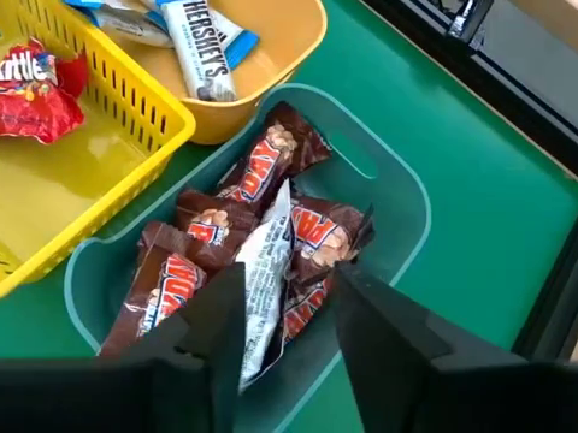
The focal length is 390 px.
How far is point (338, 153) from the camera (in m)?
0.209
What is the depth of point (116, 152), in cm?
22.6
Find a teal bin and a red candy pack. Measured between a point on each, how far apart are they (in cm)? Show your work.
Teal bin: pixel (366, 176), depth ≈ 20.8 cm
Red candy pack: pixel (27, 107), depth ≈ 19.2 cm
Difference across the image ≈ 17.5 cm
Depth difference = 20.8 − 19.2 = 1.6 cm
Total distance = √(difference across the image² + depth difference²) = √(17.5² + 1.6²) = 17.6 cm
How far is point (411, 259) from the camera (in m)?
0.174
